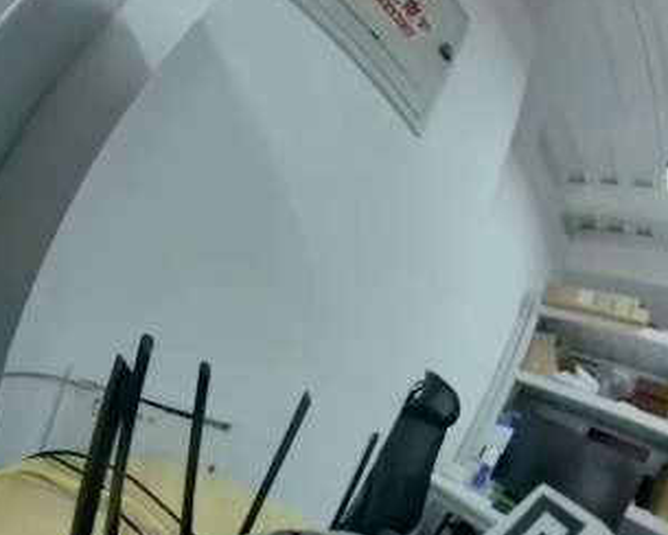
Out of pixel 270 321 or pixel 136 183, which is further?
pixel 270 321

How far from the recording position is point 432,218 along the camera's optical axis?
2.813 ft

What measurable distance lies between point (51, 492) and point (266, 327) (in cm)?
42.3

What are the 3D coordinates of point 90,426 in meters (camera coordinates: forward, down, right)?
(0.374, 0.222, -0.368)

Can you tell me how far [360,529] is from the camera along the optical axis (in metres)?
0.781

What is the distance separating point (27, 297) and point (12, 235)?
0.199 m

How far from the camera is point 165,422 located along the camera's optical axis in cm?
44.3

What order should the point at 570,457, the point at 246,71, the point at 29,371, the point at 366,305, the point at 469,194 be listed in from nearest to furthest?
the point at 29,371 → the point at 246,71 → the point at 366,305 → the point at 469,194 → the point at 570,457

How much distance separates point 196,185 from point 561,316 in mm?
1878

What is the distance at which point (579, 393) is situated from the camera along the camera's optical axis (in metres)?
1.439

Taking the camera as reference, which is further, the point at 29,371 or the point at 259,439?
the point at 259,439

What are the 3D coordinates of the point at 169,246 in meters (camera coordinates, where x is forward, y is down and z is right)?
(0.472, -0.041, -0.243)

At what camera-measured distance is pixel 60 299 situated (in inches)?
14.57

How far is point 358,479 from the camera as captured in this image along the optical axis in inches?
12.48

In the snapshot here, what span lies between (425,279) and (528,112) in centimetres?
152.1

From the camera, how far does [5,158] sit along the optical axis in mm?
438

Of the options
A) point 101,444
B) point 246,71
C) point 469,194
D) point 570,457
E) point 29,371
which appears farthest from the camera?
point 570,457

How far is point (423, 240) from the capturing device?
2.762 ft

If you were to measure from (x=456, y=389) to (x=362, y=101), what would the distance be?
1.220m

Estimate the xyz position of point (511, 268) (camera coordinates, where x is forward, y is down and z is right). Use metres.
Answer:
(1.646, -0.028, 0.888)

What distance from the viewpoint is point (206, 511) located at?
34.4 cm

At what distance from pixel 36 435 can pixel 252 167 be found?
1.805 feet

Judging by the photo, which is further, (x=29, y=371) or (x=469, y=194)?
(x=469, y=194)
